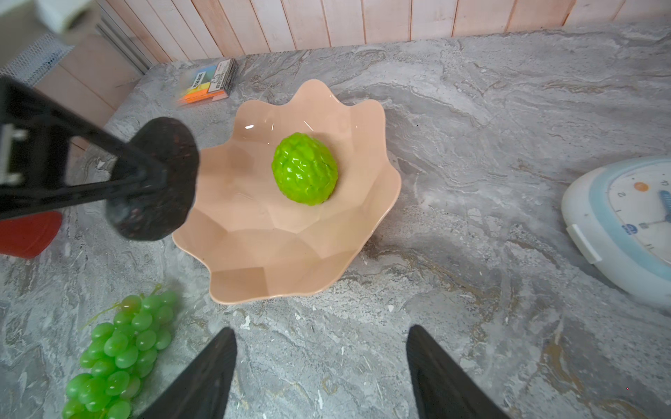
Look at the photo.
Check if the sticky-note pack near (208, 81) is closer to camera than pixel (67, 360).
nope

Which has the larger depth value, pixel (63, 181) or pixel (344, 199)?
pixel (344, 199)

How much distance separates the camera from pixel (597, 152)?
23.0 cm

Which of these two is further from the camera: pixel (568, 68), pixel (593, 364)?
pixel (568, 68)

